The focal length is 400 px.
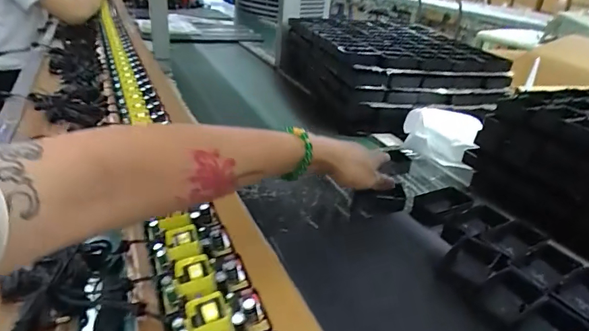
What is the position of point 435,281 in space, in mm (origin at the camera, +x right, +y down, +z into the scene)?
(147, 121, 420)

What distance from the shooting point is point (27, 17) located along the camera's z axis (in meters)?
1.211

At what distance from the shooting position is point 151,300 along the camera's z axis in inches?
12.99

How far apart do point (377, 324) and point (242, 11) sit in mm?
2584

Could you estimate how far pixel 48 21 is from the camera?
4.322ft

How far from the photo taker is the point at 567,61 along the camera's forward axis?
1.480m

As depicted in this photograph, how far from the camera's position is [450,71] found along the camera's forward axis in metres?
0.778

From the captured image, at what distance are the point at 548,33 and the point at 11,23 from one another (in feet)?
8.155

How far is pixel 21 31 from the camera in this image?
3.999 feet

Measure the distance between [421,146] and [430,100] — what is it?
0.141 metres

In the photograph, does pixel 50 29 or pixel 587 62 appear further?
pixel 587 62

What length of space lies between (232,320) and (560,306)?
1.029ft

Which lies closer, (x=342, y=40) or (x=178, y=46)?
(x=342, y=40)

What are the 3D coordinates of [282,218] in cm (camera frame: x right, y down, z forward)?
(-1.6, 6.9, 51.8)

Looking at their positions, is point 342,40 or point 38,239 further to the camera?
point 342,40

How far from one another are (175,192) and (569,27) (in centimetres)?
247.3

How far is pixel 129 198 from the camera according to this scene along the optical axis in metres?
0.276

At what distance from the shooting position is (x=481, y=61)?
844 millimetres

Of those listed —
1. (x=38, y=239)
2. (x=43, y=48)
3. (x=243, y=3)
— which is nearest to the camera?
(x=38, y=239)

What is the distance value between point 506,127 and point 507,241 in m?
0.162

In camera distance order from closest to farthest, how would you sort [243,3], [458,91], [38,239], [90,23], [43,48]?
[38,239]
[458,91]
[43,48]
[90,23]
[243,3]

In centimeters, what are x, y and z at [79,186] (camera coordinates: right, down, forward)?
(-13.4, 1.3, 24.8)

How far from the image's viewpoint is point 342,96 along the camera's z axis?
0.813 metres
